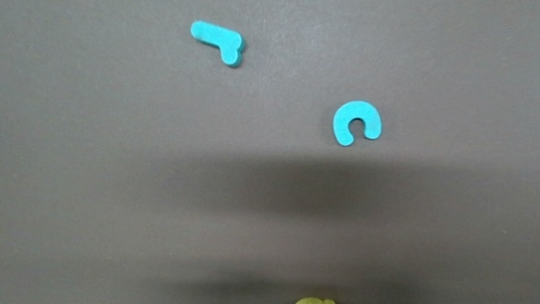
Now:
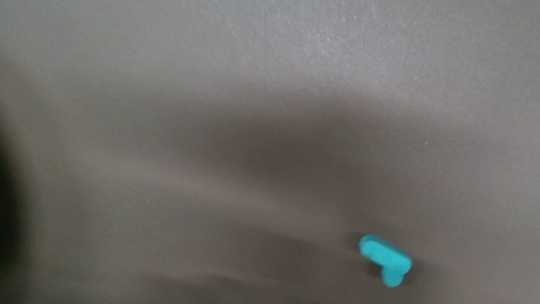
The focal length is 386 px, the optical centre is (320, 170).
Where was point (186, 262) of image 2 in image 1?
[42, 94]
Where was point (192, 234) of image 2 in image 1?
[40, 65]
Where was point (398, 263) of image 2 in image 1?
[229, 43]
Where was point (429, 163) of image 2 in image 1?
out of view
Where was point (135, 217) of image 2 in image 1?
out of view
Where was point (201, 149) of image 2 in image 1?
out of view
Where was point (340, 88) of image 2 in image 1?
out of view
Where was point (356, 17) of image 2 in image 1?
out of view
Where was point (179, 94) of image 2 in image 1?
out of view
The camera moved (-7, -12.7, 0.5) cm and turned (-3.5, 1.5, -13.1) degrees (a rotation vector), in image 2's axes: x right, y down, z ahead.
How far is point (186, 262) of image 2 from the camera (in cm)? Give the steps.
In image 1: (42, 94)
Lens distortion: small
Corrected for the turn = (42, 94) rotated by (3.5, -1.5, 13.1) degrees = (49, 3)
Shift in y = 3 - 262 = -259 px
Pixels from centre = 3 - 170 = -167 px
Depth = (focal length * move down - pixels from centre * move ahead) / shift = (386 * (-12.7) - (-167) * 0.5) / (-259) = (-4902.2 - (-83.5)) / (-259) = -4818.7 / (-259) = 18.6 cm
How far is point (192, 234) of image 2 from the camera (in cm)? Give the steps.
In image 1: (40, 65)
Lens distortion: small
Corrected for the turn = (40, 65) rotated by (3.5, -1.5, 13.1) degrees = (53, -28)
Shift in y = -28 - 234 = -262 px
Pixels from centre = -28 - 170 = -198 px
Depth = (focal length * move down - pixels from centre * move ahead) / shift = (386 * (-12.7) - (-198) * 0.5) / (-262) = (-4902.2 - (-99)) / (-262) = -4803.2 / (-262) = 18.3 cm
